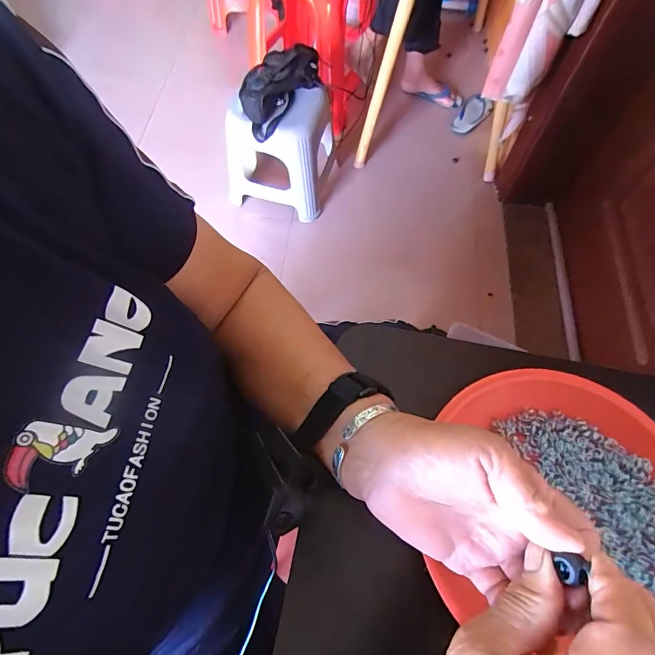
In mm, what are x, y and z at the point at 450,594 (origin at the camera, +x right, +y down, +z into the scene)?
(76, 166, 253)

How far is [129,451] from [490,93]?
1341 millimetres

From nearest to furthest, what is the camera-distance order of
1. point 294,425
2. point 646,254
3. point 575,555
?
point 575,555 < point 294,425 < point 646,254

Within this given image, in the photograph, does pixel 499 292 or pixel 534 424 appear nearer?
pixel 534 424

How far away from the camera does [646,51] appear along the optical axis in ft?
3.109

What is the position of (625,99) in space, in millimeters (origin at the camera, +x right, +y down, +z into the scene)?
(780, -596, 1065)

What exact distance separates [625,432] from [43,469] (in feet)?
1.228

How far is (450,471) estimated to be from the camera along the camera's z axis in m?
0.213

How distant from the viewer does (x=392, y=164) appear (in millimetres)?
1543

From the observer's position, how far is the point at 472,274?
153.8 cm

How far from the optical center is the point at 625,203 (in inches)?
39.95

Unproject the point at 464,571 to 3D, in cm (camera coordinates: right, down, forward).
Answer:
(8.0, 14.3, 23.8)

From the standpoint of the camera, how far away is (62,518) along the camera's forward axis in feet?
0.643

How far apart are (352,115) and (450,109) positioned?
0.501 metres

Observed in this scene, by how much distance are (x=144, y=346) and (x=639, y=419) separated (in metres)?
0.347

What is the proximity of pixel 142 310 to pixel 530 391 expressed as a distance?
28.1cm

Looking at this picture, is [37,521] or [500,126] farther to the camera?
[500,126]

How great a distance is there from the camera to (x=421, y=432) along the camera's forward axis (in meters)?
0.228

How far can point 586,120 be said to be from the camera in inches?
45.87

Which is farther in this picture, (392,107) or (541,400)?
(392,107)

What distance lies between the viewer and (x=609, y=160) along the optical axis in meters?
1.186

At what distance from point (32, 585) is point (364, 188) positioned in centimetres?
154.8

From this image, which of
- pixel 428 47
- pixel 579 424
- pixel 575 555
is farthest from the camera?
pixel 428 47
